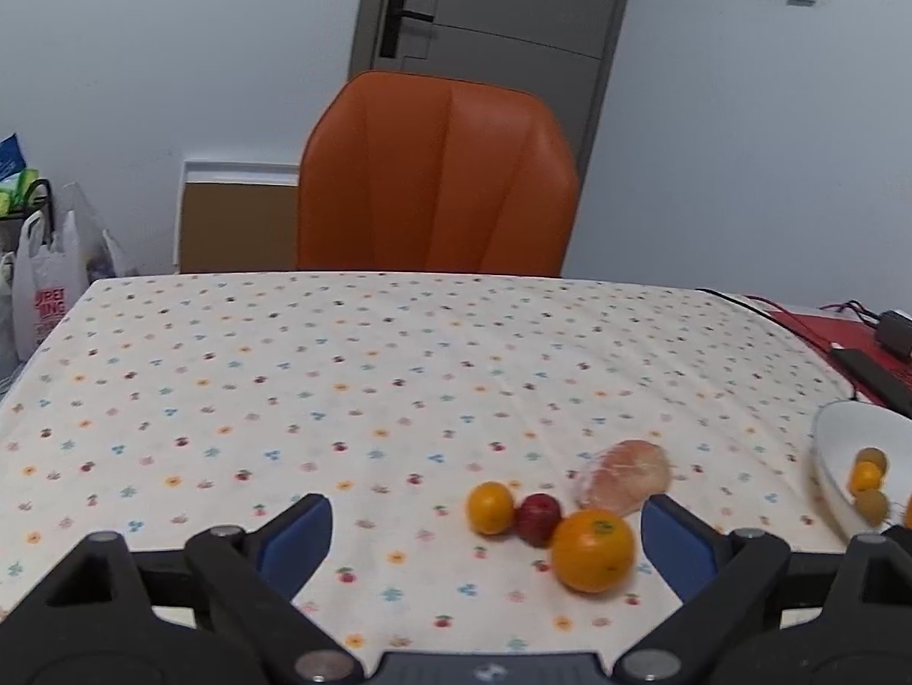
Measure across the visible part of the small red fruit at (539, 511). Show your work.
True size ≈ 2.5 cm
Edge pixels: (523, 541), (549, 495)
Apparent size = √((549 − 523)² + (541 − 495)²) = 53 px
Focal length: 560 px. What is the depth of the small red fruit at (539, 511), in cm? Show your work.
Depth = focal length × true size / apparent size = 560 × 2.5 / 53 = 26.4 cm
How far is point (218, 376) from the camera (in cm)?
31.9
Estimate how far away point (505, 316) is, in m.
0.463
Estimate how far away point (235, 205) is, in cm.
151.0
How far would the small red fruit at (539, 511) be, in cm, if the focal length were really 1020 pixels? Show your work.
Depth = focal length × true size / apparent size = 1020 × 2.5 / 53 = 48.1 cm
